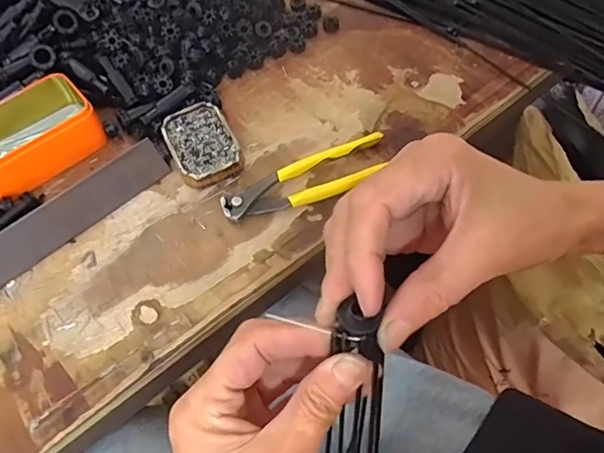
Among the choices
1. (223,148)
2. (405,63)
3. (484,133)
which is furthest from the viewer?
(484,133)

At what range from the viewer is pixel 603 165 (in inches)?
23.80

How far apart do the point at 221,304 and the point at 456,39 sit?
1.229ft

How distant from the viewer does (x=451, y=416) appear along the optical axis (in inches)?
17.51

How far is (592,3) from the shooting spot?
497 mm

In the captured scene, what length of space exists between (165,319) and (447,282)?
27.0 cm

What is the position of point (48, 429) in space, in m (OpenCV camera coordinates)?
(-0.188, 0.150, 0.367)

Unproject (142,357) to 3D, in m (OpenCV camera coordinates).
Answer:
(-0.126, 0.103, 0.391)

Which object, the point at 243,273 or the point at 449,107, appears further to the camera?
the point at 449,107

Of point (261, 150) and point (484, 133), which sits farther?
point (484, 133)

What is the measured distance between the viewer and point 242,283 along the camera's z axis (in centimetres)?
42.0

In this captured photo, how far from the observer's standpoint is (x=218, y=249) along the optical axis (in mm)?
439

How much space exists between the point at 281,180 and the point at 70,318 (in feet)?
0.706

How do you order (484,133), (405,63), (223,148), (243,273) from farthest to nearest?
1. (484,133)
2. (405,63)
3. (223,148)
4. (243,273)

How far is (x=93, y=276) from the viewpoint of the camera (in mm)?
432

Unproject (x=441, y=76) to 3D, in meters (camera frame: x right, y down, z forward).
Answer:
(0.146, -0.157, 0.520)

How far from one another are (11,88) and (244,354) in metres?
0.432

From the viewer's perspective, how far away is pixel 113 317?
41.0 cm

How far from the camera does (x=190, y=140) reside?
48.6cm

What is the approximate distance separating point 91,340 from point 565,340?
49.6 centimetres

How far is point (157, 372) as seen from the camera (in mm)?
389

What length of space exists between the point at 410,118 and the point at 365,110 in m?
0.046
